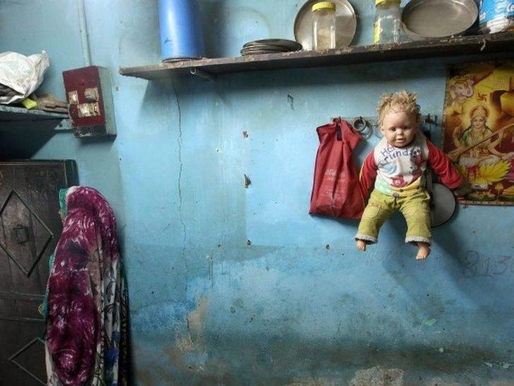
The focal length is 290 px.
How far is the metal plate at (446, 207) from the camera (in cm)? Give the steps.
Endpoints: (438, 182), (438, 226)
Real size ≈ 21.4 cm
Size in the image = 226 - 182 = 44 px
Depth = focal length · real size / size in the image = 290 · 21.4 / 44 = 141.0 cm
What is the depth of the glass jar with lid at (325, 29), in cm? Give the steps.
Endpoints: (323, 1), (324, 50)
Real size ≈ 22.5 cm
Size in the image = √((324 - 323)² + (50 - 1)²) = 49 px
Depth = focal length · real size / size in the image = 290 · 22.5 / 49 = 133.2 cm
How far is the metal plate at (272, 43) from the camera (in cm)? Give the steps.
Endpoints: (244, 44), (302, 48)
Real size ≈ 26.3 cm
Size in the image = √((302 - 244)² + (48 - 44)²) = 58 px
Depth = focal length · real size / size in the image = 290 · 26.3 / 58 = 131.5 cm
